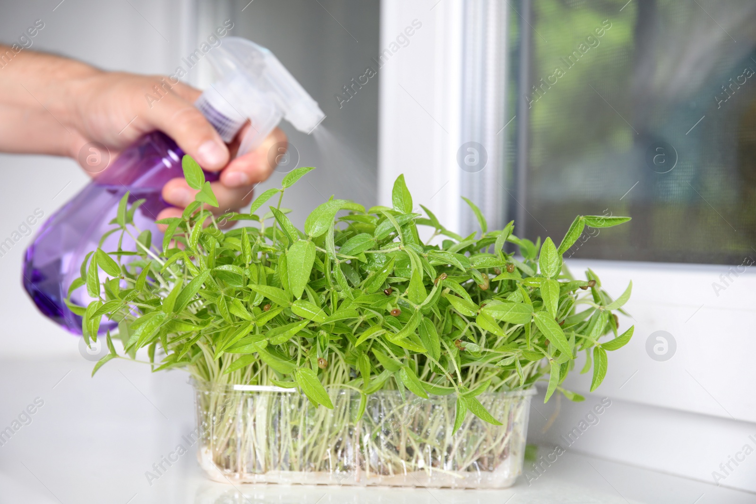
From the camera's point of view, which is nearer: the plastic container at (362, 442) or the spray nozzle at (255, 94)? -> The plastic container.
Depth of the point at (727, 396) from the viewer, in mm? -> Approximately 400 millimeters.
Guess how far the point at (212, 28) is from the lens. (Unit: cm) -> Maybe 62.9 centimeters.
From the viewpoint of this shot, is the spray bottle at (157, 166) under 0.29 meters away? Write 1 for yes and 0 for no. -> 0
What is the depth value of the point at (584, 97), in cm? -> Roughly 50.1 centimeters from the viewpoint.
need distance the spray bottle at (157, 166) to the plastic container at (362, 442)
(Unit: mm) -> Roughly 275 millimeters.
